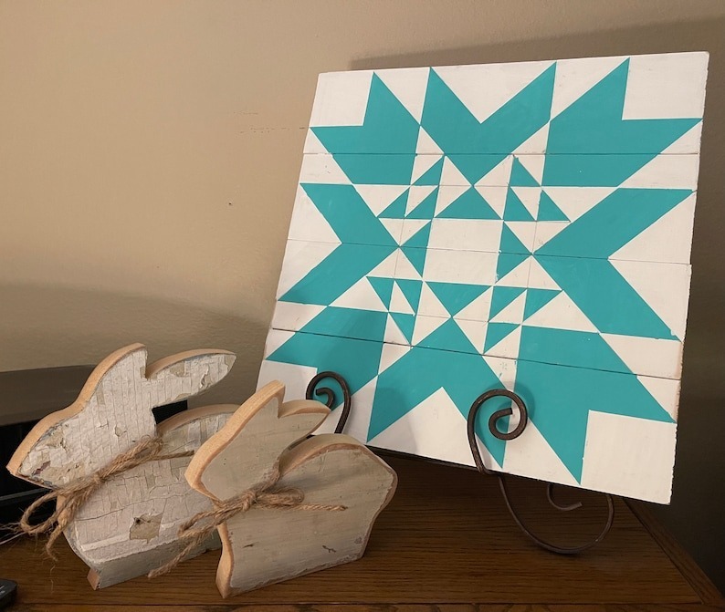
Can I get the width of the white painted bunny at pixel (x=115, y=430) (inches)? No need to be exact.
Answer:
6
Quick check: width of the wooden bunny figurine at pixel (x=285, y=493) (inches)? No need to be exact.
Answer:
5
From this vantage point, how far off is the wooden bunny figurine at pixel (x=285, y=493) (inches)? No need to be exact.
Answer:
29
